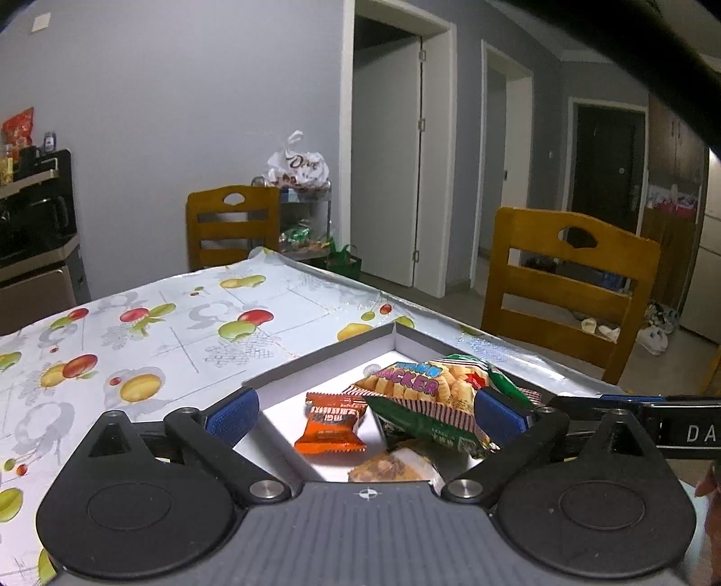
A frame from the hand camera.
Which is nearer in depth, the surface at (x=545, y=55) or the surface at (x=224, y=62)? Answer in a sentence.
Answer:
The surface at (x=224, y=62) is closest.
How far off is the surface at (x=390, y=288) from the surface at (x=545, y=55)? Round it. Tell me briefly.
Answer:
Roughly 3.1 metres in a straight line.
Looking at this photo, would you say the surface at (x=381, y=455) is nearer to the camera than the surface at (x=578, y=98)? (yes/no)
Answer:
Yes
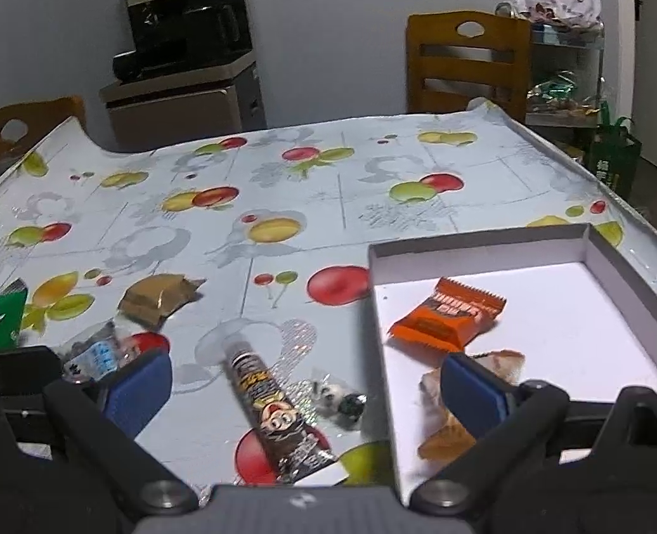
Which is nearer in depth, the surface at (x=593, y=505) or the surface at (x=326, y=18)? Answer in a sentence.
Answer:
The surface at (x=593, y=505) is closest.
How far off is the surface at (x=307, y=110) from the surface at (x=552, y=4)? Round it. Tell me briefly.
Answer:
Roughly 0.9 metres in a straight line.
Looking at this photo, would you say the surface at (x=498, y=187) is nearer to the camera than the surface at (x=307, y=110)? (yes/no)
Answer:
Yes
